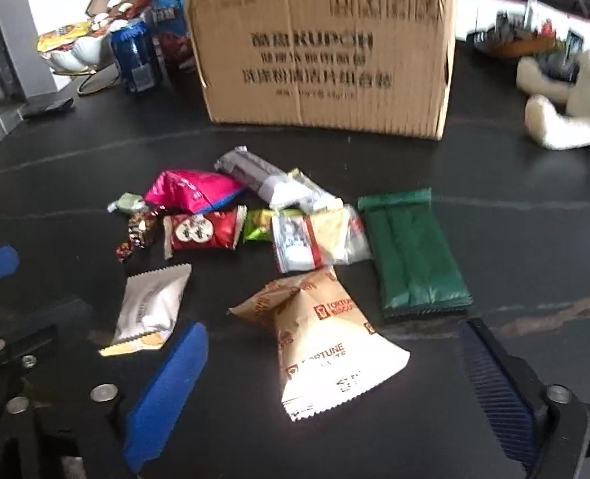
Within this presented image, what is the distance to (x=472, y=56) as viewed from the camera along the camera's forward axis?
42.1 cm

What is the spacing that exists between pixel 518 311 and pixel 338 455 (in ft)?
0.430

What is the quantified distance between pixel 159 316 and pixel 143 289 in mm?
32

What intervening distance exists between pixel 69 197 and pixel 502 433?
39.2 centimetres

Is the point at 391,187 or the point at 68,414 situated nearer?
the point at 68,414

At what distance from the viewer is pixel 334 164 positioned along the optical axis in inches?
11.07

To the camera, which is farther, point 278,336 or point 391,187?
point 391,187

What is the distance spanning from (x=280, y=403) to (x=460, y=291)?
4.59 inches

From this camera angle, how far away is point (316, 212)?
0.760ft

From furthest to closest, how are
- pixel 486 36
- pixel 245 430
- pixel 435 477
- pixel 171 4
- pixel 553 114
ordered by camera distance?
pixel 486 36 → pixel 171 4 → pixel 553 114 → pixel 245 430 → pixel 435 477

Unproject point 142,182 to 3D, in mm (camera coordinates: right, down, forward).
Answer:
(-146, -52, 305)

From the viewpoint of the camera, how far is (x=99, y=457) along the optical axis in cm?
5.2

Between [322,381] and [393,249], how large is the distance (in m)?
0.098

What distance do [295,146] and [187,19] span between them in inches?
6.28

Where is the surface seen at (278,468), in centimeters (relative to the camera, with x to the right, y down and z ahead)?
(-1.1, 11.1, 14.2)

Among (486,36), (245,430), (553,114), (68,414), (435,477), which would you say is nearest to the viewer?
(68,414)

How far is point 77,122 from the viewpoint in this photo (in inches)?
17.33

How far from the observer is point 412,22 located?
0.682 feet

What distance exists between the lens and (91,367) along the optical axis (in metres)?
0.188

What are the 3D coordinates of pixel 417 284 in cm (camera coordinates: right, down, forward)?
(6.9, 2.6, 18.7)

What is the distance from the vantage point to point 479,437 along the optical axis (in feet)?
0.440

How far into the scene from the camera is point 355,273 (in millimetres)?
210
